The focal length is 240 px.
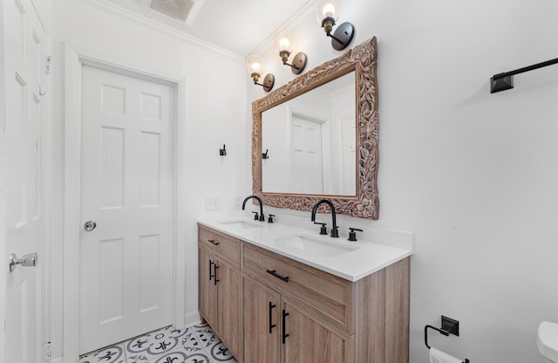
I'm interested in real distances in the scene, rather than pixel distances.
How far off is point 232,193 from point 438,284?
1.72 m

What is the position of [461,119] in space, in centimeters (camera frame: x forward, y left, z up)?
(104, -78, 26)

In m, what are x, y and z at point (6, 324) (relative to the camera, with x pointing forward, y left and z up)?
(0.85, 0.95, -0.50)

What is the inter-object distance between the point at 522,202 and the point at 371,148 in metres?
0.63

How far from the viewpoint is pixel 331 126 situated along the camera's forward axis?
1.57 metres

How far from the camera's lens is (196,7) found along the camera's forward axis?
1.73 meters

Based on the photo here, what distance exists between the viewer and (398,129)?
1.24 m

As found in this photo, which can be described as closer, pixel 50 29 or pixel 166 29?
pixel 50 29

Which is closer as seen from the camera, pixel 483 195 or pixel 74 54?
pixel 483 195

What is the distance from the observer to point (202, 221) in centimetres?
203

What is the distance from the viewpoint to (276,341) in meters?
1.20

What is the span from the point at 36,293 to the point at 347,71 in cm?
207

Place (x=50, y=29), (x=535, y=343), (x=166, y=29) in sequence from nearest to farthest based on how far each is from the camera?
(x=535, y=343), (x=50, y=29), (x=166, y=29)

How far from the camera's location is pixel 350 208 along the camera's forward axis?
1.41 meters

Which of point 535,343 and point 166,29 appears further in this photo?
point 166,29

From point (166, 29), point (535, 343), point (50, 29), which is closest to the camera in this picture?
point (535, 343)

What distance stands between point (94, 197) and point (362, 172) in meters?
1.84

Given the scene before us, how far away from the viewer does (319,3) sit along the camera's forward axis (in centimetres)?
144

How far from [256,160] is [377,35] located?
1.31 meters

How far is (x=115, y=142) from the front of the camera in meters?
1.81

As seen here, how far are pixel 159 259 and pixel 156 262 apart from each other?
0.03 metres

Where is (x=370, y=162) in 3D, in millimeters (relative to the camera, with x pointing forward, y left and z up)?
(1323, -504, 103)

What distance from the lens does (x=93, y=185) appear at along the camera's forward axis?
5.68ft
